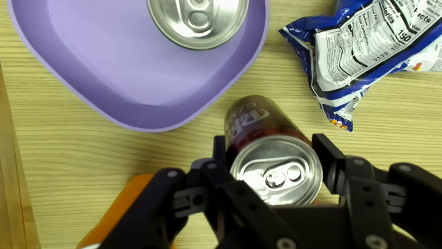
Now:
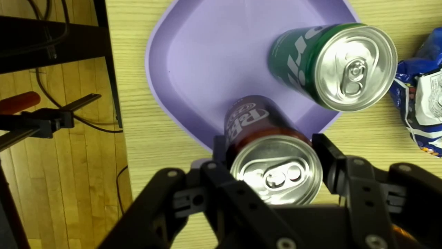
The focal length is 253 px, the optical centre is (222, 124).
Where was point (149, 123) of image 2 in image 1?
[34, 76]
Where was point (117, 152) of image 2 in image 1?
hidden
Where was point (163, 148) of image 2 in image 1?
[52, 106]
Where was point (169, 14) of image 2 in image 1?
out of view
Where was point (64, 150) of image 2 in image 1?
hidden
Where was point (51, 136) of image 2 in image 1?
out of view
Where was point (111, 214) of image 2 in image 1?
hidden
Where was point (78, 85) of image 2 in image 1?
hidden
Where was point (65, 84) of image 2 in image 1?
hidden
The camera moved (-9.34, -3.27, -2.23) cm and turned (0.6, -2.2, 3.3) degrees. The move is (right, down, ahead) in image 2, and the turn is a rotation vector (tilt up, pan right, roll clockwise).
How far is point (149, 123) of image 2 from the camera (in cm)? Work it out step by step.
Match in image 1: (34, 76)
Lens distortion: small
With the camera's turn undone = (34, 76) rotated by (-0.6, 2.2, -3.3) degrees = (47, 90)
Shift in x = 47 - 149 = -102 px
Pixels from centre = 47 - 222 = -175 px
Depth = (focal length × move right - pixels from centre × move ahead) / shift = (253 × (-9.34) - (-175) × (-2.23)) / (-102) = (-2363.02 - 390.25) / (-102) = -2753.27 / (-102) = 27.0 cm
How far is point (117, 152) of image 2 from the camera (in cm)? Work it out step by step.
Match in image 1: hidden, so can't triangulate
Depth ≈ 107.3 cm
